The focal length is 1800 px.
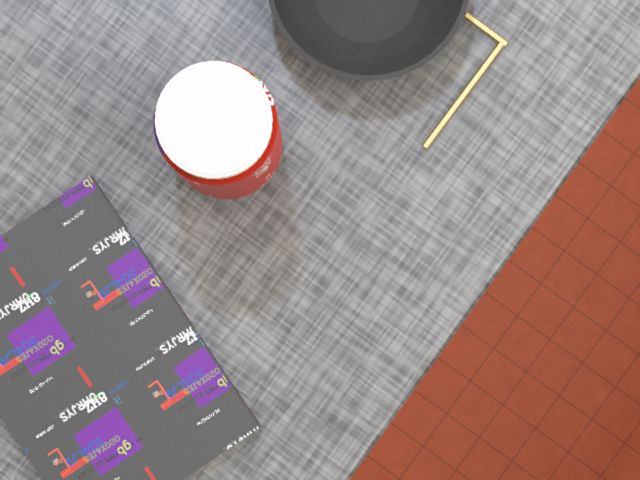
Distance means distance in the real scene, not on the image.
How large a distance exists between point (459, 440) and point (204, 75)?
880 mm

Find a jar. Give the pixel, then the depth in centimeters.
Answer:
(219, 129), 89.2 centimeters

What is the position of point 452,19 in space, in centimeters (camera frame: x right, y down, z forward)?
(7.4, -12.3, 100.7)

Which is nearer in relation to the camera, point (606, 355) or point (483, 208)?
point (483, 208)

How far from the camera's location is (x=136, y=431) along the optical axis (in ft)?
3.341

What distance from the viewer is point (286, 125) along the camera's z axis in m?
1.036

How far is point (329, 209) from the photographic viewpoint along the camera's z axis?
1.035 meters

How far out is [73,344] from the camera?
1020 mm

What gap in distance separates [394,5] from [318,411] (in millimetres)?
237

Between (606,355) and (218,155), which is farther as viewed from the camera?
(606,355)

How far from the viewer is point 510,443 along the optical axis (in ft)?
5.605

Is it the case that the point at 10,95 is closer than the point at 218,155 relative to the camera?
No

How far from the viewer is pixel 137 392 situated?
1019 mm

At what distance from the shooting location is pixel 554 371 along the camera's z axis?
1.711 metres

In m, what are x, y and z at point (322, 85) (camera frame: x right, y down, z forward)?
(0.001, -0.089, 1.037)

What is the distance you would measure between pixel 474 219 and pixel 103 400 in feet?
0.771

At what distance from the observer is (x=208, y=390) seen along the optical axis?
1.019m

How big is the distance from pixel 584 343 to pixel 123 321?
0.782 m
